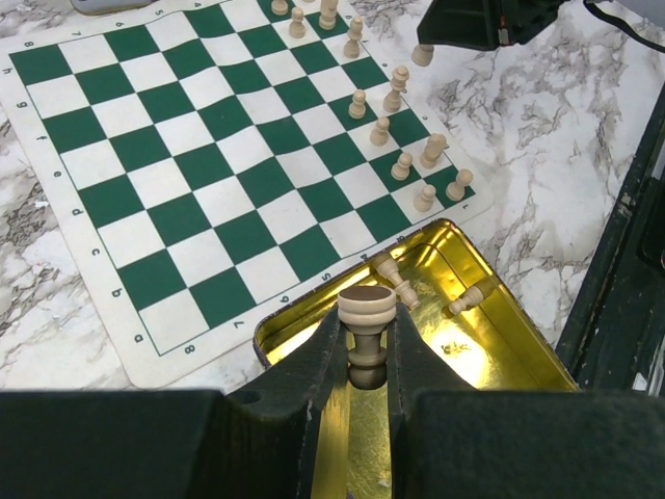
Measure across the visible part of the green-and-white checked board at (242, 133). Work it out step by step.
Actual size ~ 33.4 cm
Endpoints: (60, 222), (394, 61)
Size in pixels = sqrt((394 - 60)**2 + (222 - 61)**2) = 371 px
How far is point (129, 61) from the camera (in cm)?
39.9
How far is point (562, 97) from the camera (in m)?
0.509
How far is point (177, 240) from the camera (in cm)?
34.4
